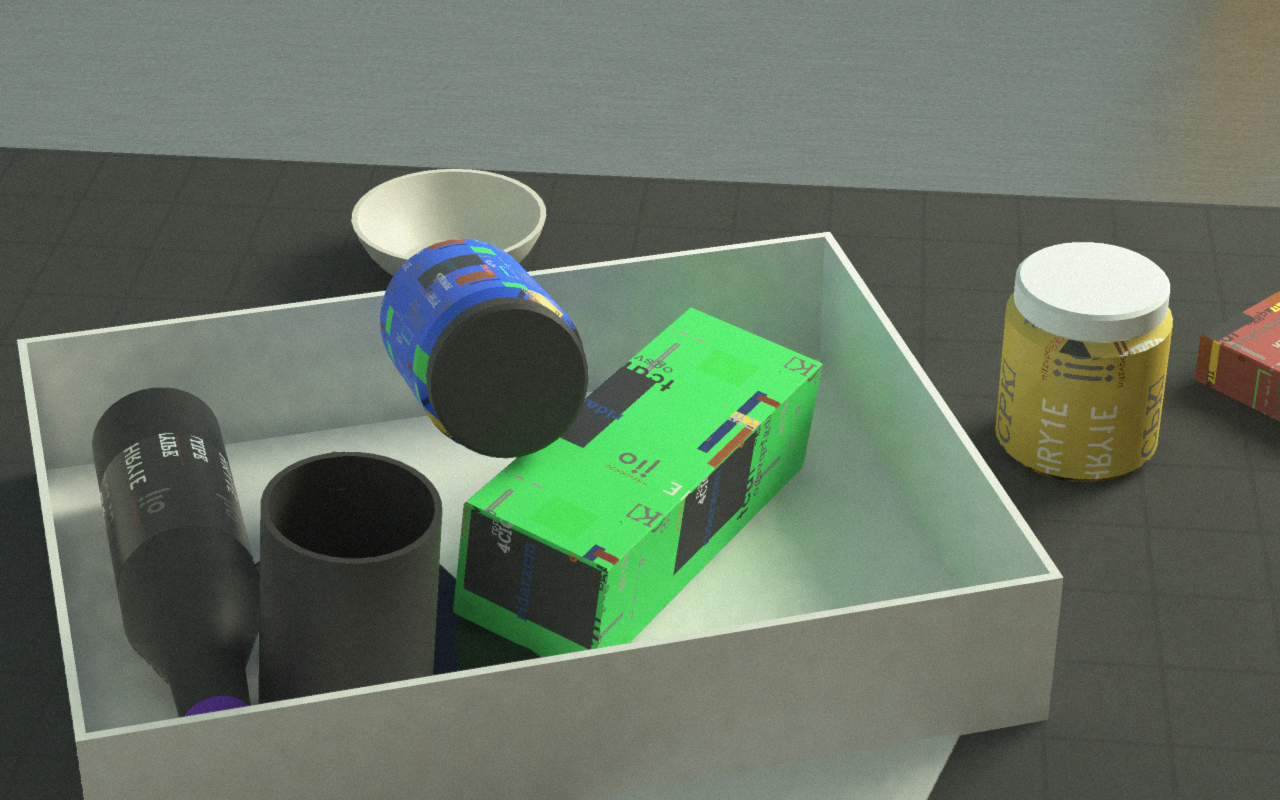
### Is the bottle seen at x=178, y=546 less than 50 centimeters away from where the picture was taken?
No

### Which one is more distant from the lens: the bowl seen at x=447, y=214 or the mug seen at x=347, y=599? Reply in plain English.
Checking the bowl seen at x=447, y=214 against the mug seen at x=347, y=599, the farther from the camera turns out to be the bowl.

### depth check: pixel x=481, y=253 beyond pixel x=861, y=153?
No

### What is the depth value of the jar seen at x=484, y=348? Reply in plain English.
The jar seen at x=484, y=348 lies at roughly 114.6 centimeters from the camera.

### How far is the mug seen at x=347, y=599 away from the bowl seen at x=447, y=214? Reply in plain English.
A string stretched from the mug seen at x=347, y=599 to the bowl seen at x=447, y=214 would measure 47.7 centimeters.

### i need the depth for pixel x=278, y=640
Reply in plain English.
In camera coordinates, pixel x=278, y=640 has a depth of 107.2 centimeters.

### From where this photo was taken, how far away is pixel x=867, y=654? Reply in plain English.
Along the camera's viewing axis, pixel x=867, y=654 is 109.6 centimeters out.

